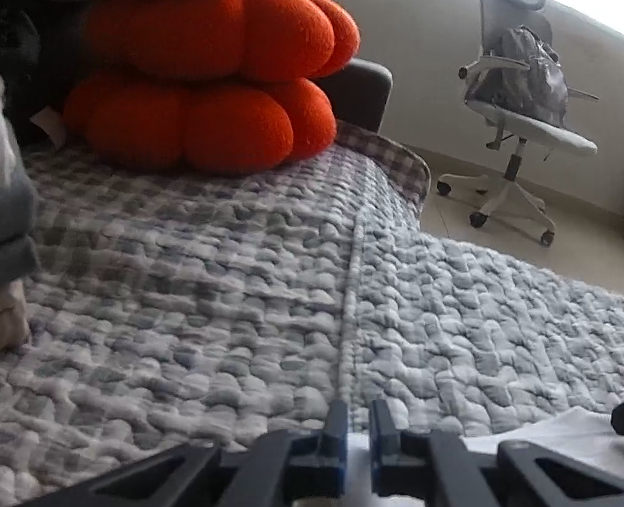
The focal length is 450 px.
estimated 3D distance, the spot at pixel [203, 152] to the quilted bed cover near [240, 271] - 205mm
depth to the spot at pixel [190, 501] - 75mm
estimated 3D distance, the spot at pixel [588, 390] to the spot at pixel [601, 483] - 247mm
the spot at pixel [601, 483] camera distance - 64mm
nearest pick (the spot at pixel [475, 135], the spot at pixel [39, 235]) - the spot at pixel [39, 235]
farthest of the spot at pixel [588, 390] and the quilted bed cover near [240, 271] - the quilted bed cover near [240, 271]
